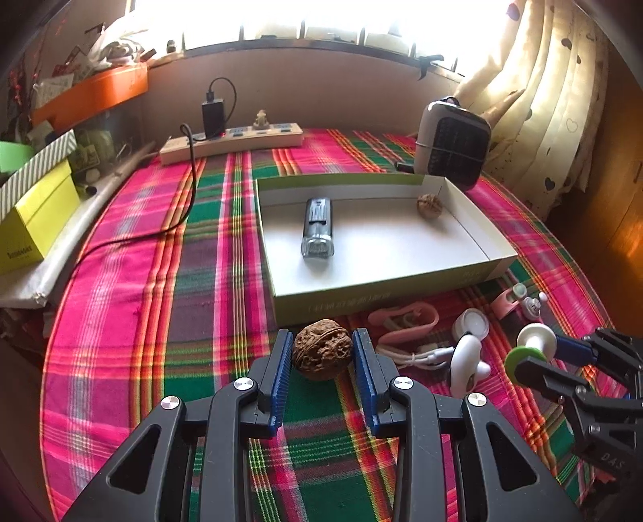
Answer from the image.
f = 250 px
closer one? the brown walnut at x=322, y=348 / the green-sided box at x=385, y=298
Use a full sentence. Of the brown walnut at x=322, y=348 and the green-sided box at x=385, y=298, the one in front from the camera's view is the brown walnut.
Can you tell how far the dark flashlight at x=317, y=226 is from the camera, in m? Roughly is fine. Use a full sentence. The distance between the lens and the dark flashlight at x=317, y=226 is 0.20 metres.
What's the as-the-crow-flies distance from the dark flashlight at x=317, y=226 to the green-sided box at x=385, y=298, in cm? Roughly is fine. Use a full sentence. From the dark flashlight at x=317, y=226 to the green-sided box at x=385, y=298 it is 8 centimetres.
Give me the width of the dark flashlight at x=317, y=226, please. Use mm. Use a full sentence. To grasp the dark flashlight at x=317, y=226, the gripper must open about 24 millimetres.
